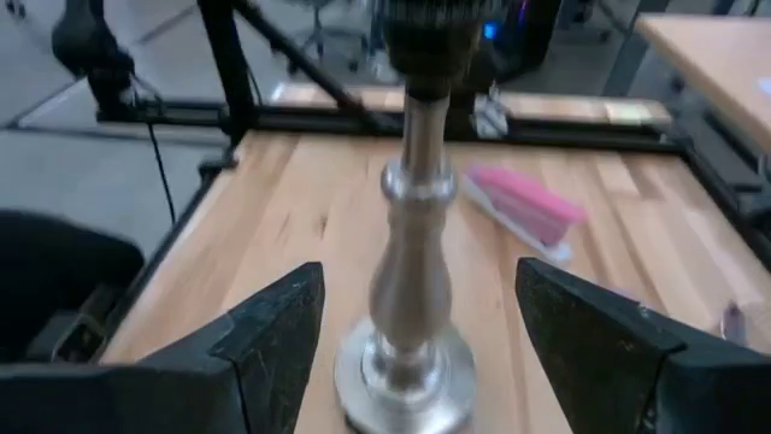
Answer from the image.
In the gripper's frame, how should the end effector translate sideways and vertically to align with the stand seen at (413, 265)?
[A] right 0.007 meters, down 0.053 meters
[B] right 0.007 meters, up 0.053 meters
[A] right 0.007 meters, down 0.053 meters
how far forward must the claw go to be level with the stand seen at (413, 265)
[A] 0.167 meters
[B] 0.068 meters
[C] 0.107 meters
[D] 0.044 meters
[C] 0.107 meters
